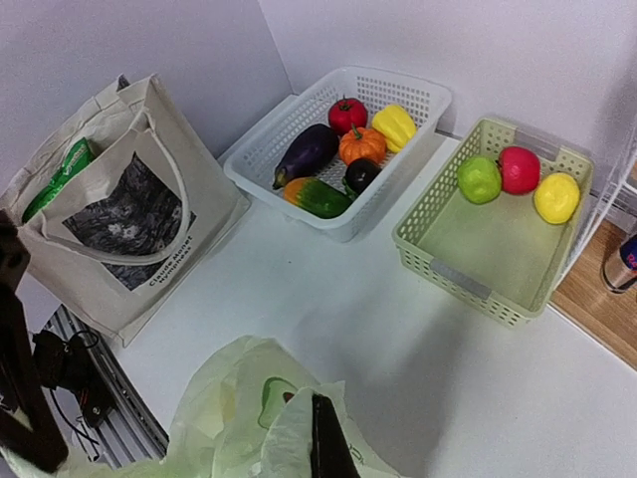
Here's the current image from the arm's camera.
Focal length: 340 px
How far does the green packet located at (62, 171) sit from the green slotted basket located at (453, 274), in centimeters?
60.1 centimeters
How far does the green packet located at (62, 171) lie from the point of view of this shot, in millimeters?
457 millimeters
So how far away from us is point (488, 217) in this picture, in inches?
18.9 inches
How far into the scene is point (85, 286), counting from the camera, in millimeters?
433 millimeters
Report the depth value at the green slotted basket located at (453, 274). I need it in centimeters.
36.6 centimeters
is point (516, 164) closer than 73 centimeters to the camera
Yes
